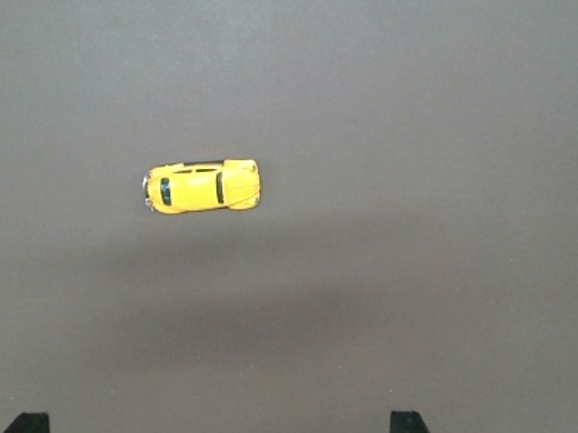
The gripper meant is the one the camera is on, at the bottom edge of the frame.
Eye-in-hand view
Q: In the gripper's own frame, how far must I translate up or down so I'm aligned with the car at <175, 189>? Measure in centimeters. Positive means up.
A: 4.3
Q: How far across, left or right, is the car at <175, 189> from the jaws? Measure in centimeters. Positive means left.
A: 6.7
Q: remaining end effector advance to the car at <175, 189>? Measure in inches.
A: 14.7
